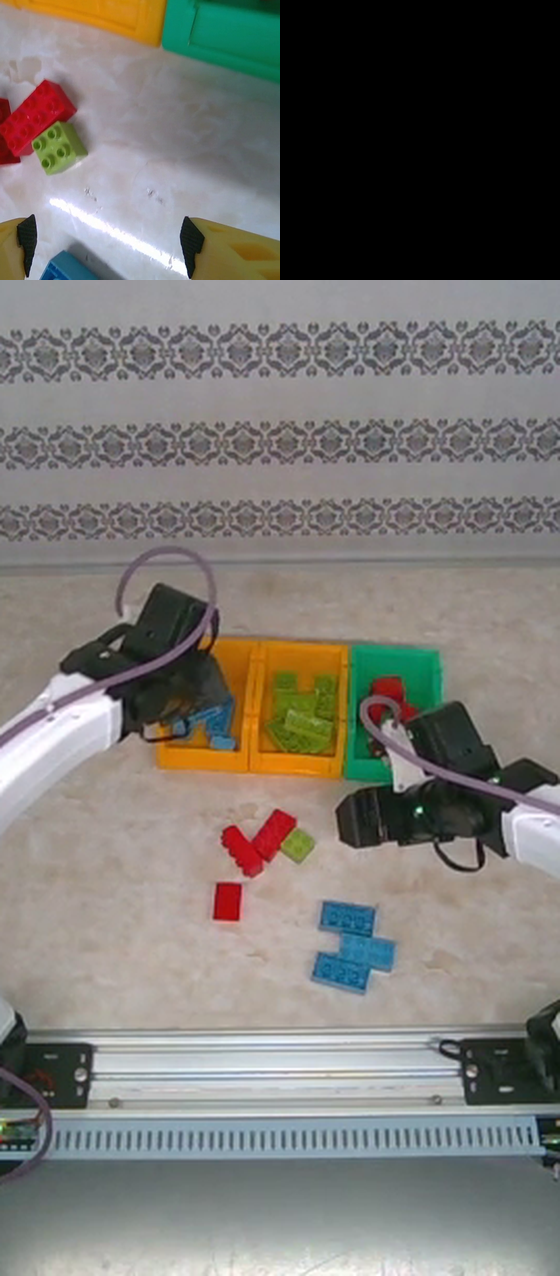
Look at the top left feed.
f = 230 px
1. Given the gripper's current pointing direction, how far ahead of the fingertips is the square four-stud lime brick at pixel (59,147)?
In the gripper's forward direction, the gap from the tips to the square four-stud lime brick at pixel (59,147) measures 8.4 centimeters.
2. What's the lateral misalignment of the square four-stud lime brick at pixel (59,147) relative to the jaws?
The side offset from the fingertips to the square four-stud lime brick at pixel (59,147) works out to 3.5 centimeters to the left.
